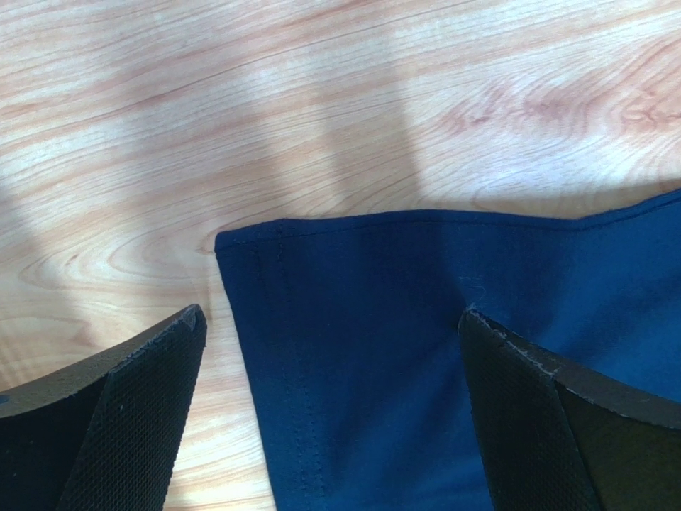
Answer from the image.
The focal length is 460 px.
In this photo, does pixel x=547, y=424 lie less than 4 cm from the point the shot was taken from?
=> Nope.
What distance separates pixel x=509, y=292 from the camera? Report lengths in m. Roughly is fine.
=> Its depth is about 0.15 m.
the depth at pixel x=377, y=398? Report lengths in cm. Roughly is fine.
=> Around 16 cm.
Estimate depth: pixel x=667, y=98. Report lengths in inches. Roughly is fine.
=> It's roughly 5 in from the lens.
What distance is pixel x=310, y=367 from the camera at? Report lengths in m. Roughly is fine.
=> Maybe 0.16 m.
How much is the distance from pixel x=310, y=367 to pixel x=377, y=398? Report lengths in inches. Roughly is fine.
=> About 1 in, straight-line.
